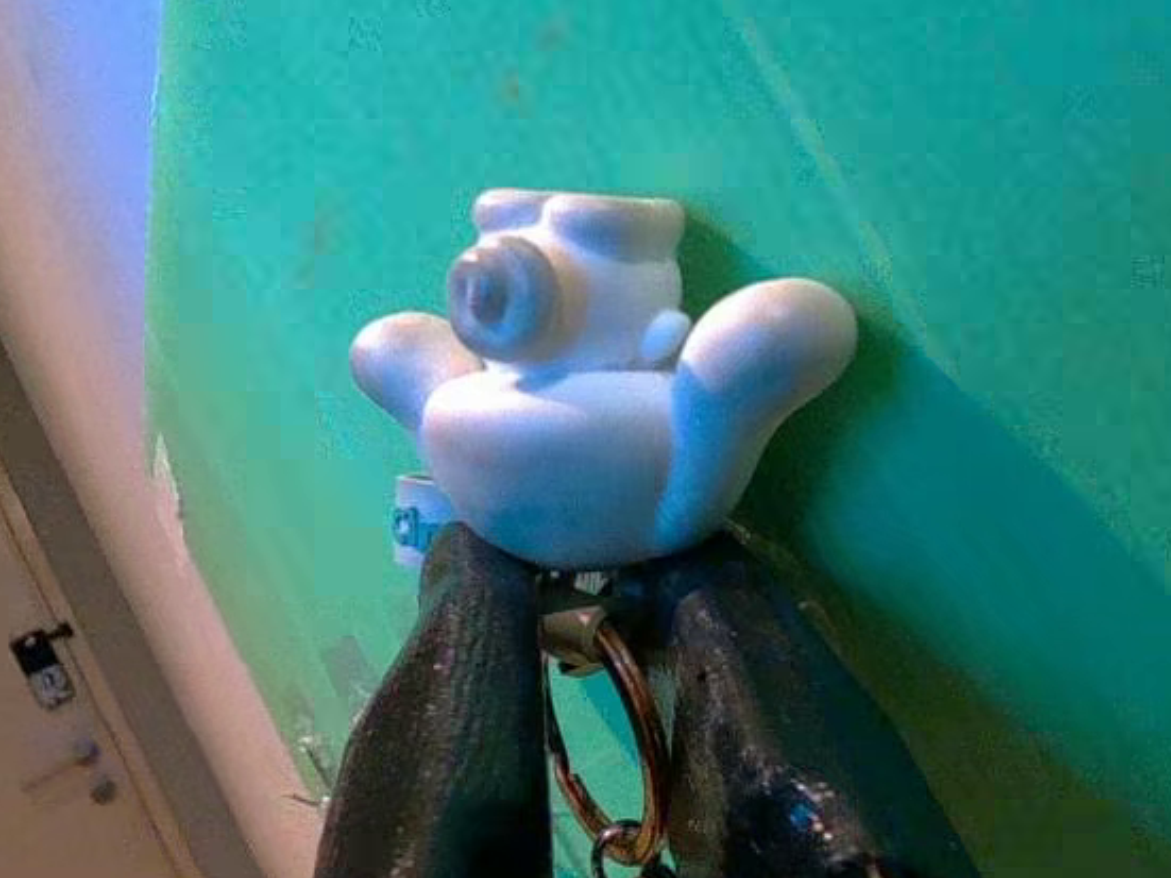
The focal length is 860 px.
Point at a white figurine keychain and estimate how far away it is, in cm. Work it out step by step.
Position in the image: (583, 419)
Edges: (456, 259), (746, 486)
Apparent size = √((746 - 456)² + (486 - 259)²) = 368 px
Actual size ≈ 3.5 cm
Depth = focal length · actual size / apparent size = 860 · 3.5 / 368 = 8.2 cm
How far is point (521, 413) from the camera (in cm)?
8.2
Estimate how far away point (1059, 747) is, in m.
0.080
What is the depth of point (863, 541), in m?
0.086
